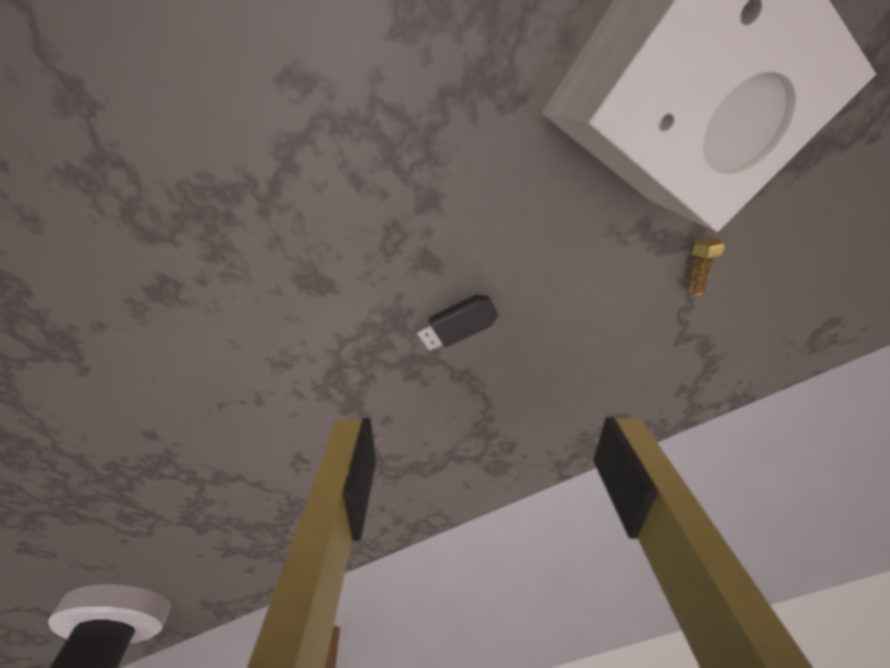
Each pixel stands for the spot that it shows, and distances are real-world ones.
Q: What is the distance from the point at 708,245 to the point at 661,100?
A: About 9.9 centimeters.
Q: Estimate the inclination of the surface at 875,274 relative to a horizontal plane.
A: About 0°.
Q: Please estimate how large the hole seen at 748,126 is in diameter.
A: About 2.8 centimeters.
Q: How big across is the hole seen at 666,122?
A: About 0.5 centimeters.
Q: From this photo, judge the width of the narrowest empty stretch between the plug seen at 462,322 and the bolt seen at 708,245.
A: About 10.3 centimeters.
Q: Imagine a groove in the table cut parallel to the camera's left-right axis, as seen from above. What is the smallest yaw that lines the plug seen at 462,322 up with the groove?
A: About 27°.
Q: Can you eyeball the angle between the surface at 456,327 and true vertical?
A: About 90°.
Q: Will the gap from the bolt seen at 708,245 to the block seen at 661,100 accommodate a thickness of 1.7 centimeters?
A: Yep.
